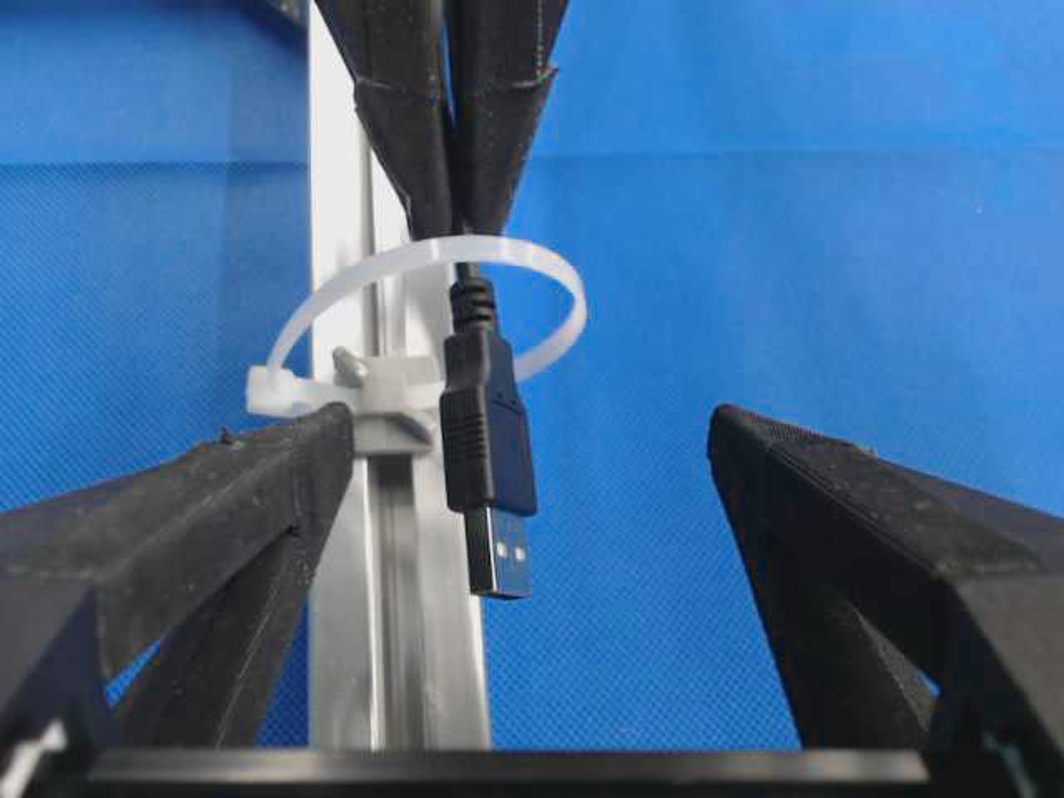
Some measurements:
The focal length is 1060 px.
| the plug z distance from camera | 14.6 cm |
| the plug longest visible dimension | 4.9 cm |
